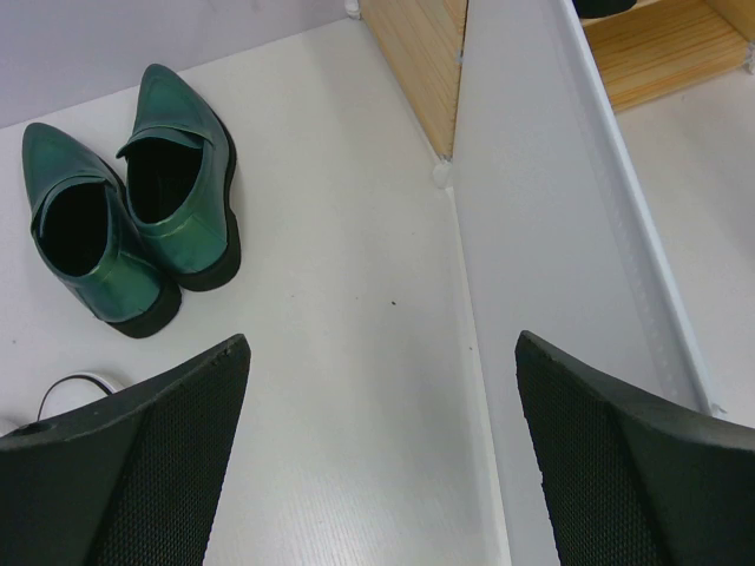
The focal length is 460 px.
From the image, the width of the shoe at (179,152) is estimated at 11 cm.
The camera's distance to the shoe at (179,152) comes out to 47 cm.
